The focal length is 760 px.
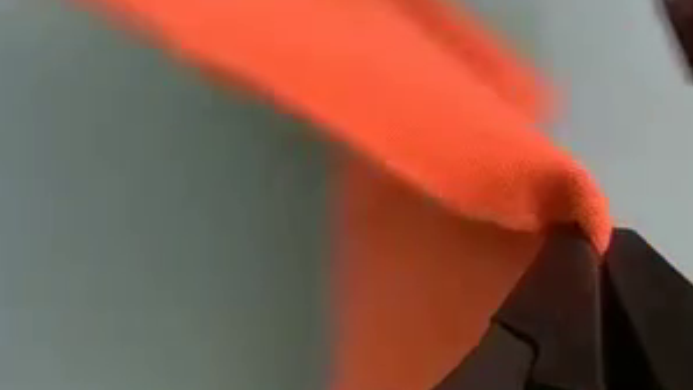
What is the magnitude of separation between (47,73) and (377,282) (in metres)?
0.140

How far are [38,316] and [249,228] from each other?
0.243ft

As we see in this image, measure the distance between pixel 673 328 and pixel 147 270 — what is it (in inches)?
9.46

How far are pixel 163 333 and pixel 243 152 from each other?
72 millimetres

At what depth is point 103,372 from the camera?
0.912 ft

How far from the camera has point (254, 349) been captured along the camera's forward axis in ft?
0.971

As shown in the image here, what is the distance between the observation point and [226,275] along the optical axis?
297 mm

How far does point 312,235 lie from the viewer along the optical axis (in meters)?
0.310

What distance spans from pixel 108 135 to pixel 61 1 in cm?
5.1

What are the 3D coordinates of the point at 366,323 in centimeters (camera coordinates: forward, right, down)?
(30.3, 0.9, 5.0)

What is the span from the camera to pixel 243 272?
0.299 m

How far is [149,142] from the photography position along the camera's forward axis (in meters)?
0.293

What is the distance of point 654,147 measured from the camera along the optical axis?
14.44 inches

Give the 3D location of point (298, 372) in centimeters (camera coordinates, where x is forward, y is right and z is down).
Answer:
(30.0, -1.6, 6.7)

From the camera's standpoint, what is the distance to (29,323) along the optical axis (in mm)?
272

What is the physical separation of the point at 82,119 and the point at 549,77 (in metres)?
0.200

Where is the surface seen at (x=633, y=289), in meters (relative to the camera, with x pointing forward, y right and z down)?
(0.078, 0.031, 0.010)

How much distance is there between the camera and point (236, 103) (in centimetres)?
30.7
